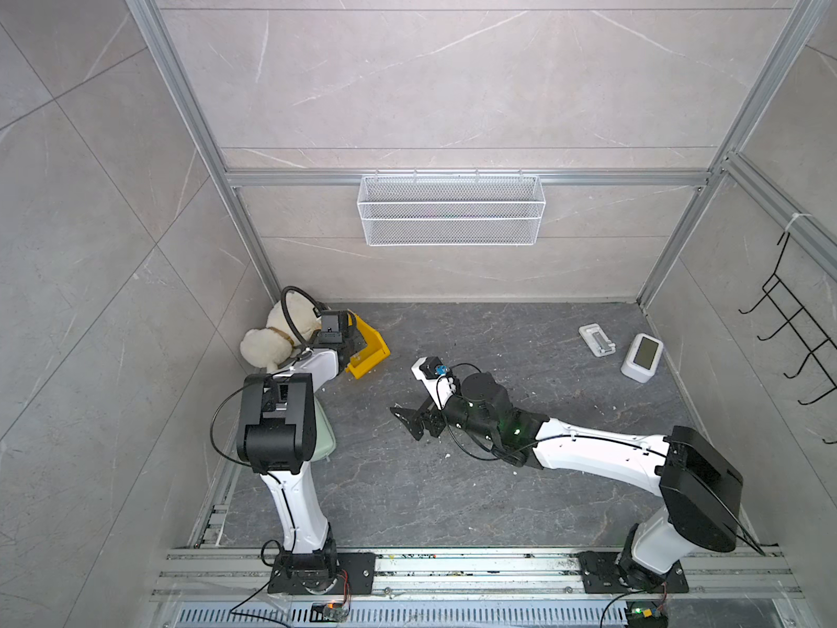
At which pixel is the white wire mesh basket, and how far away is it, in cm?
(398, 214), 90.5 cm
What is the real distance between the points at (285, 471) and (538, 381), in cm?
69.6
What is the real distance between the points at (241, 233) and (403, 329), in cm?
51.4
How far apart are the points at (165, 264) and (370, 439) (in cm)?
57.7
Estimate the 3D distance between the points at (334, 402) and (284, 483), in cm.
44.9
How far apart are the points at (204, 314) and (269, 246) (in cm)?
31.1
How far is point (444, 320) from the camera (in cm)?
118.6
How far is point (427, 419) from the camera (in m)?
0.668
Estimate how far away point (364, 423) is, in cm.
96.2
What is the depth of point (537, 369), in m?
1.073
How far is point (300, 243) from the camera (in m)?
1.100
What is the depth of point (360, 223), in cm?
90.6
